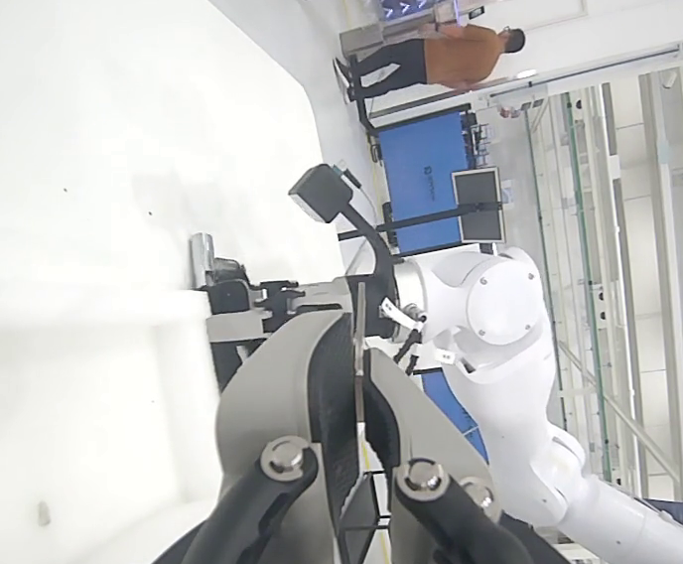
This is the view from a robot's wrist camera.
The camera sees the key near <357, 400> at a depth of 12 cm.
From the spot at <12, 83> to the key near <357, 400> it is 28 cm.
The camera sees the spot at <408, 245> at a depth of 452 cm.
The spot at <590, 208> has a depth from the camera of 551 cm.
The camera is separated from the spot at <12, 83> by 28 cm.
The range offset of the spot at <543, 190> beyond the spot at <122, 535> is 535 cm.
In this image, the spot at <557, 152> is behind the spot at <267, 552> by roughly 537 cm.
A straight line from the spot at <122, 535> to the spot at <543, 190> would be 602 cm long.
